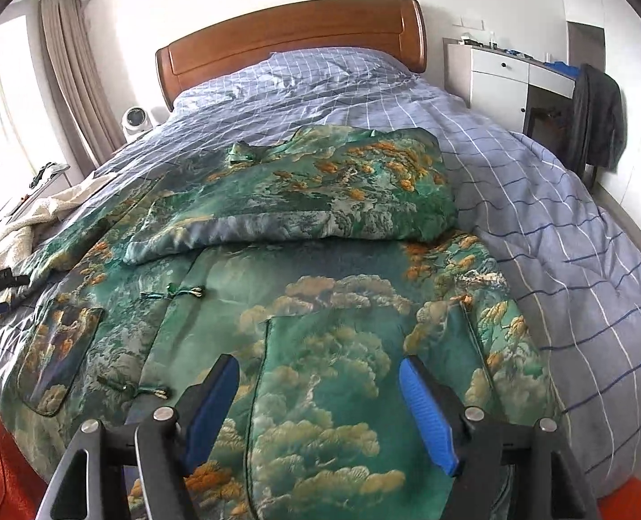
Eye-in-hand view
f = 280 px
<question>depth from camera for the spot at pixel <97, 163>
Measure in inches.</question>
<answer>65.7 in</answer>
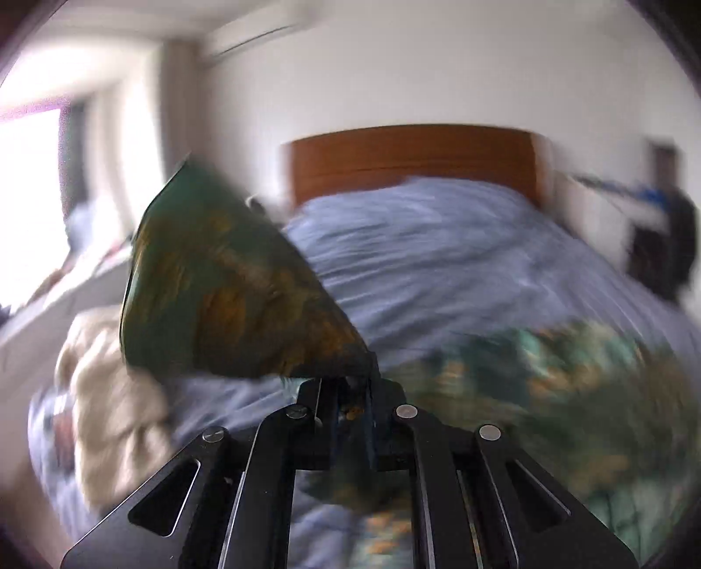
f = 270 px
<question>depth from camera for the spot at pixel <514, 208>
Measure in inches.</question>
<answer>47.3 in</answer>
